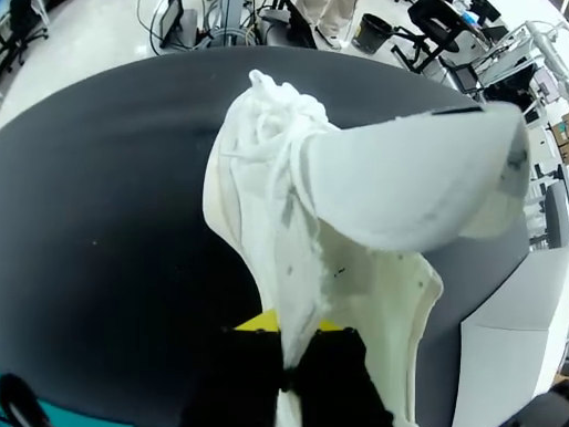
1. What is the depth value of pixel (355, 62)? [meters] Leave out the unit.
0.27
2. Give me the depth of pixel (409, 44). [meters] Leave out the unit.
1.67
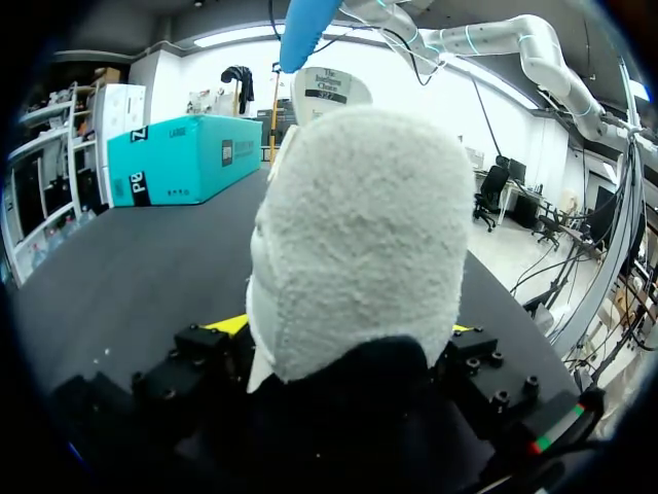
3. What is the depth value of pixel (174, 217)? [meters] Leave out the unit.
0.27
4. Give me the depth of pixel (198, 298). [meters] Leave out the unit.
0.14
